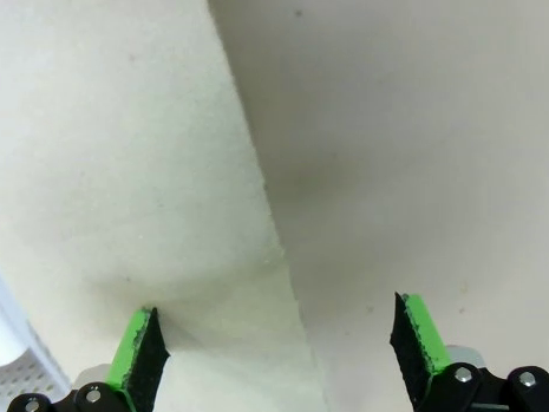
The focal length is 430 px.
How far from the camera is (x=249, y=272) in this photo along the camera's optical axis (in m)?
0.134

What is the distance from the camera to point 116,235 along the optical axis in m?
0.129

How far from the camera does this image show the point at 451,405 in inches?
3.41

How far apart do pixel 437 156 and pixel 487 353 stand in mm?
200

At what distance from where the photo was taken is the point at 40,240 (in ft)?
0.427

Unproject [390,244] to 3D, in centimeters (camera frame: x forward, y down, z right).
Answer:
(28.6, 2.6, 7.9)

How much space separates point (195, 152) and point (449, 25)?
196 mm

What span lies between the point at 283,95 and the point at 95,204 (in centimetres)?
14.5

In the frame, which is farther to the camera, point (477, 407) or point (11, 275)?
point (11, 275)

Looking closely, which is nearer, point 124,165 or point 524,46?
point 124,165

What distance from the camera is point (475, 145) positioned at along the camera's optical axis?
26.4cm

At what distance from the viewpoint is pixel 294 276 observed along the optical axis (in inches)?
11.31

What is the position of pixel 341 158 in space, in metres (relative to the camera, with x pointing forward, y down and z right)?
(0.259, -0.029, 0.041)

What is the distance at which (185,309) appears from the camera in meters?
0.141

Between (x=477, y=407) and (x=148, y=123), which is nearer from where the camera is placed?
(x=477, y=407)

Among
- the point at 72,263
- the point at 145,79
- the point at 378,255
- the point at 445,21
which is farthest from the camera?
the point at 378,255

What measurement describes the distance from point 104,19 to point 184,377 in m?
0.128

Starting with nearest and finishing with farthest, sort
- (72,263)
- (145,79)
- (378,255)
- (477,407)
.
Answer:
(477,407)
(145,79)
(72,263)
(378,255)

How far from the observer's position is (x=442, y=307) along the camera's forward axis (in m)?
0.312

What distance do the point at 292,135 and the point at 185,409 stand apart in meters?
0.160

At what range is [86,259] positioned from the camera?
133 mm

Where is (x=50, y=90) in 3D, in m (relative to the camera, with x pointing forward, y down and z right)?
(0.110, -0.034, -0.064)

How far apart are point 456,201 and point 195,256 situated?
8.25 inches
